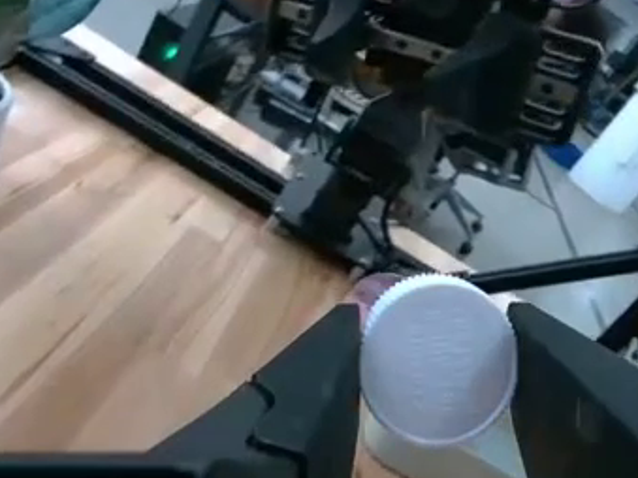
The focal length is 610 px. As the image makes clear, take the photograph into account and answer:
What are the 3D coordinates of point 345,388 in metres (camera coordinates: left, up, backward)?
(-0.004, -0.020, -0.083)

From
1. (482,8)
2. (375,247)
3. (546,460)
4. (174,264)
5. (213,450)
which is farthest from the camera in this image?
(375,247)

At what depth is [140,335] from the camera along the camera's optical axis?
46.0 centimetres

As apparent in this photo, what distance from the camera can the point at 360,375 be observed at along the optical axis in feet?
0.311

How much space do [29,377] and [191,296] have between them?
0.152 metres

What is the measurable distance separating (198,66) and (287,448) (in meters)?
1.918

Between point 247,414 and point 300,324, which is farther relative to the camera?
point 300,324

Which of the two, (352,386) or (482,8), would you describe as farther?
(482,8)

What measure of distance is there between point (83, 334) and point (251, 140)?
424 mm

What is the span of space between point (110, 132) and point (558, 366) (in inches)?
25.28

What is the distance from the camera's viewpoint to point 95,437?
0.379 meters

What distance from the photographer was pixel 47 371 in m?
0.400

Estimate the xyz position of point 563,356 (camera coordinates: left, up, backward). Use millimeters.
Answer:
(-33, -16, -79)

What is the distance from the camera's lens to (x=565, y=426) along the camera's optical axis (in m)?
0.073

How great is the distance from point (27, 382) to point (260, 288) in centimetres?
22.9

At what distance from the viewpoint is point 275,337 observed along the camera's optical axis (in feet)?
1.753

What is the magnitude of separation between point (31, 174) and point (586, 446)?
0.551 meters

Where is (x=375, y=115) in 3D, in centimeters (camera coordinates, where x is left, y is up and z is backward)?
(-5.9, 12.6, -62.0)

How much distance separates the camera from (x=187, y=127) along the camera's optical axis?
2.338 feet

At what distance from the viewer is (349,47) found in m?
0.341

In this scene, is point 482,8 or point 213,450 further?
point 482,8

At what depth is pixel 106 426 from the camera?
390 mm

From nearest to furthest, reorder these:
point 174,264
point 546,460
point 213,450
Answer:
point 213,450 → point 546,460 → point 174,264
